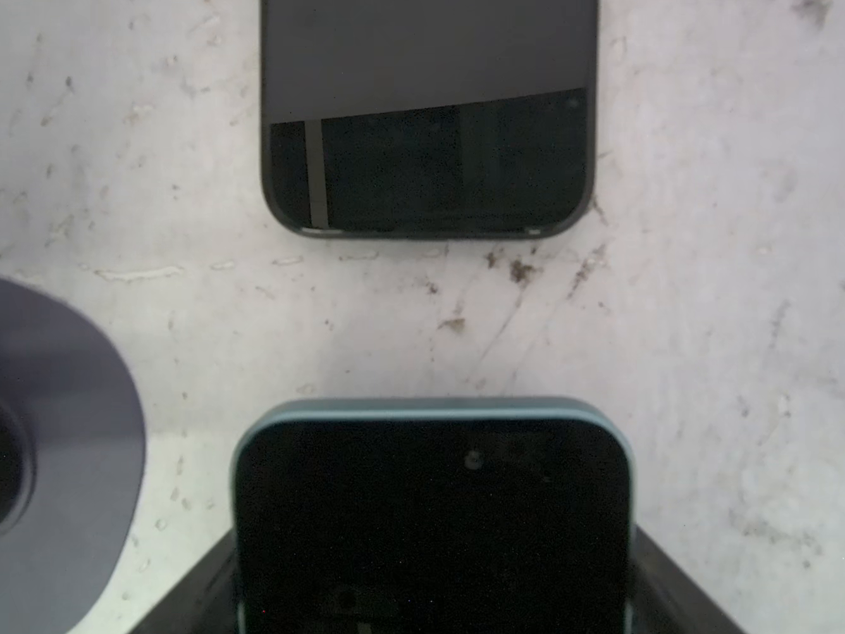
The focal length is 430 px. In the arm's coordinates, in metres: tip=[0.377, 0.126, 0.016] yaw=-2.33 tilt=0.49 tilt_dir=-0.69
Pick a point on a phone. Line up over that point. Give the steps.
Phone: at (432, 28)
Going straight down, the gripper lands at: (423, 525)
Error right in the image: about 0.003 m
Error up in the image: about 0.103 m
Image right, in the arm's axes = (cos(yaw), sin(yaw)) = (cos(-2.33), sin(-2.33)) = (-0.688, -0.725)
Image up, in the arm's axes = (-sin(yaw), cos(yaw)) = (0.725, -0.688)
Move = error right * image right + error up * image up = 0.003 * (-0.688, -0.725) + 0.103 * (0.725, -0.688) = (0.073, -0.073) m
New position = tip + move = (0.377, 0.126) + (0.073, -0.073) = (0.450, 0.053) m
Distance to move = sqrt(0.073^2 + (-0.073)^2) = 0.103 m
Lined up before the move (within 0.02 m)? 0.103 >= 0.02, so no
